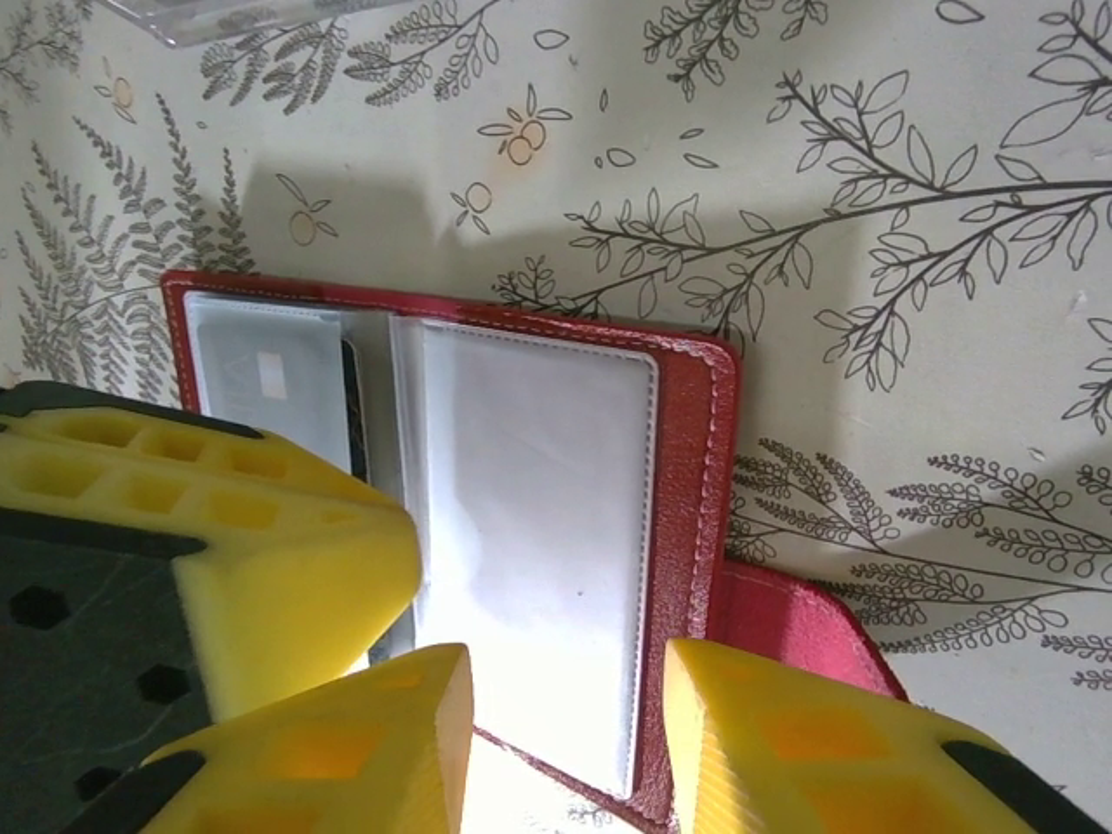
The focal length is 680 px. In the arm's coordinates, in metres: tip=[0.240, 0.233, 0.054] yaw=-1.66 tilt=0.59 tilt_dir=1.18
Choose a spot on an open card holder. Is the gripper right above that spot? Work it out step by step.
Open card holder: pixel (704, 452)
Spot straight below the gripper: (676, 563)
Offset right in the image: about 0.004 m
Offset up in the image: about 0.021 m
Image right, in the arm's axes = (cos(yaw), sin(yaw)) = (cos(-1.66), sin(-1.66)) = (-0.089, -0.996)
Image up, in the arm's axes = (-sin(yaw), cos(yaw)) = (0.996, -0.089)
Move = offset right * image right + offset up * image up = 0.004 * (-0.089, -0.996) + 0.021 * (0.996, -0.089) = (0.021, -0.006) m
Goal = tip + move = (0.240, 0.233) + (0.021, -0.006) = (0.261, 0.227) m
Length of the move = sqrt(0.021^2 + (-0.006)^2) = 0.022 m
Lined up (within 0.02 m)? 0.022 >= 0.02, so no
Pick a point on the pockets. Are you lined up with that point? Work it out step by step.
Pockets: pixel (541, 523)
Spot straight below the gripper: (676, 563)
Offset right in the image: about -0.029 m
Offset up in the image: about 0.001 m
Image right, in the arm's axes = (cos(yaw), sin(yaw)) = (cos(-1.66), sin(-1.66)) = (-0.089, -0.996)
Image up, in the arm's axes = (-sin(yaw), cos(yaw)) = (0.996, -0.089)
Move = offset right * image right + offset up * image up = -0.029 * (-0.089, -0.996) + 0.001 * (0.996, -0.089) = (0.004, 0.029) m
Goal = tip + move = (0.240, 0.233) + (0.004, 0.029) = (0.244, 0.262) m
Length of the move = sqrt(0.004^2 + 0.029^2) = 0.029 m
Lined up (within 0.02 m)? 0.029 >= 0.02, so no
